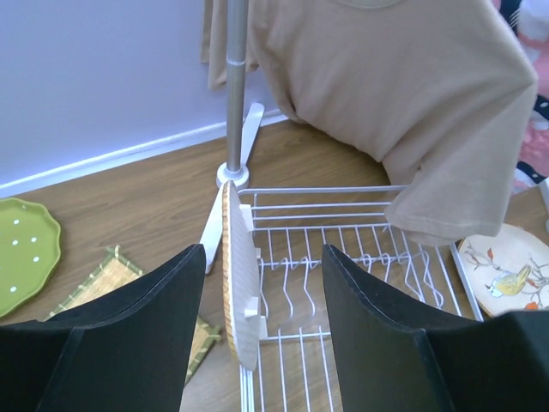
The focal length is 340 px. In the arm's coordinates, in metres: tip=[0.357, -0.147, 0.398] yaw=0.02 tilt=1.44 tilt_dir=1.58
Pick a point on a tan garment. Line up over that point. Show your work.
Tan garment: pixel (424, 83)
Going straight down, the gripper lands at: (247, 344)
Gap right in the image ≈ 0.170 m
Gap up in the image ≈ 0.236 m
Image right, in the arm's axes = (cos(yaw), sin(yaw)) = (cos(0.02), sin(0.02)) = (1.000, 0.020)
Image up, in the arm's axes = (-sin(yaw), cos(yaw)) = (-0.020, 1.000)
Move = gap right × image right + gap up × image up = 0.170 × (1.000, 0.020) + 0.236 × (-0.020, 1.000) = (0.165, 0.239) m
Target = tip + move = (0.357, -0.147) + (0.165, 0.239) = (0.522, 0.092) m
Distance to move = √(0.165² + 0.239²) = 0.290 m
Lined up before moving (within 0.02 m)? 0.290 ≥ 0.02, so no
